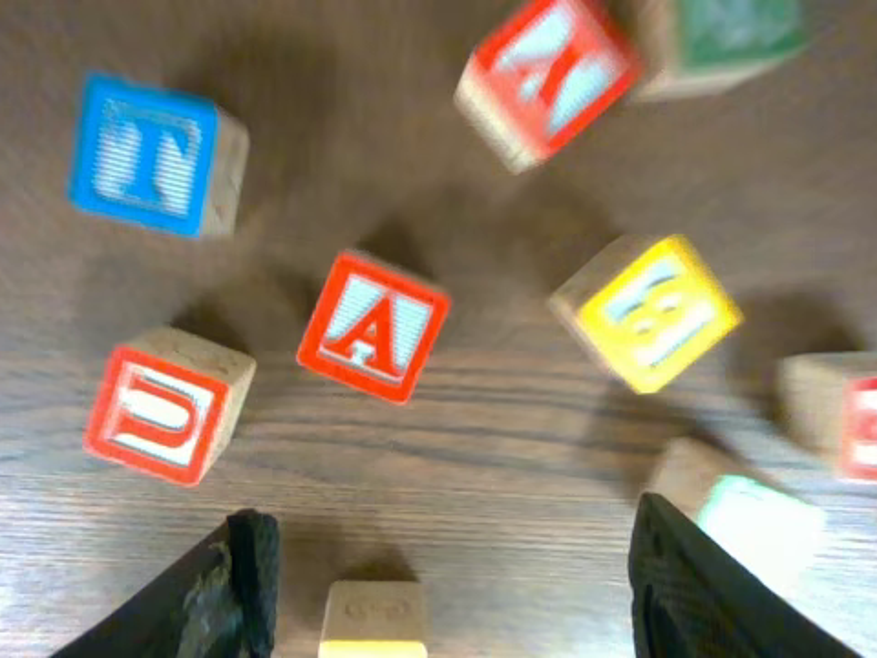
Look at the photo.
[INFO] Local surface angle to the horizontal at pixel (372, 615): 89 deg
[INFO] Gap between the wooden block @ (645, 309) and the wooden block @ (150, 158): 0.09 m
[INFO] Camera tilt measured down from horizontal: 80 deg
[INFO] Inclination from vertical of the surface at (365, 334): 90 deg
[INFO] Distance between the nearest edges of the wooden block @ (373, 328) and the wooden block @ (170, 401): 0.02 m
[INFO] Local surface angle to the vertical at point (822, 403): 1 deg
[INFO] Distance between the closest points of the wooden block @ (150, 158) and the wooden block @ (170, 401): 0.03 m
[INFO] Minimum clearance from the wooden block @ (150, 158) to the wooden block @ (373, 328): 0.03 m
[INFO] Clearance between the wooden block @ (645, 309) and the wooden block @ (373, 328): 0.03 m
